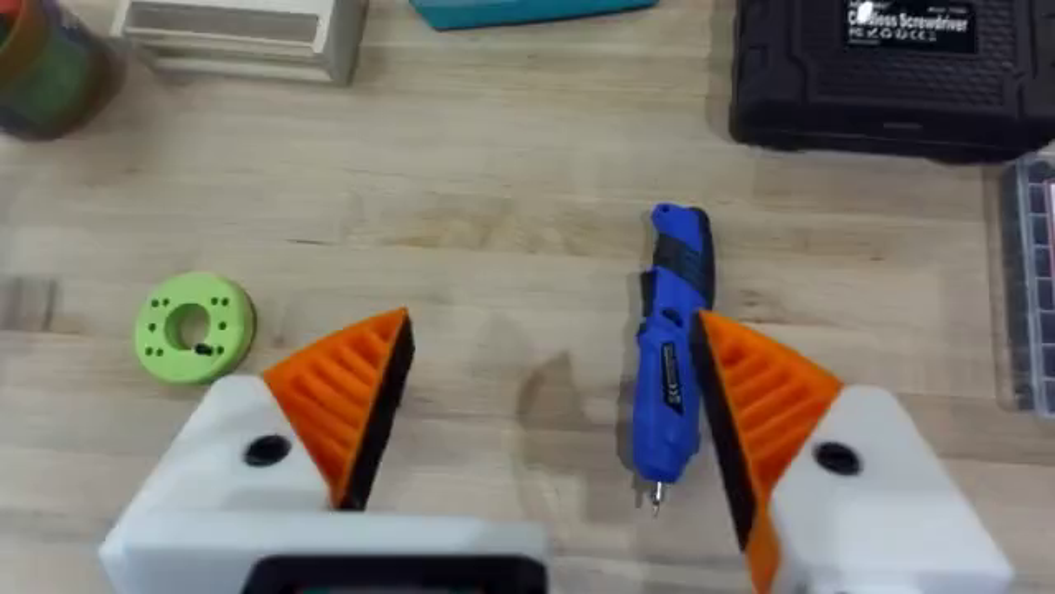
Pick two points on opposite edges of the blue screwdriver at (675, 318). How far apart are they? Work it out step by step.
True size ≈ 21.7 cm
Opposite edges: (660, 506), (684, 208)
Size in pixels = √((684 - 660)² + (506 - 208)²) = 299 px
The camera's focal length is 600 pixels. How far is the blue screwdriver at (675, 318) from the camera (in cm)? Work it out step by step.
Depth = focal length · true size / size in pixels = 600 · 21.7 / 299 = 43.5 cm
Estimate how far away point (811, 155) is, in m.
0.492
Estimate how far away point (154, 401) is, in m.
0.482
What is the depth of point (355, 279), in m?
0.494
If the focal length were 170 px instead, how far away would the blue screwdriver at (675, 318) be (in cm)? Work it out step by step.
Depth = focal length · true size / size in pixels = 170 · 21.7 / 299 = 12.3 cm
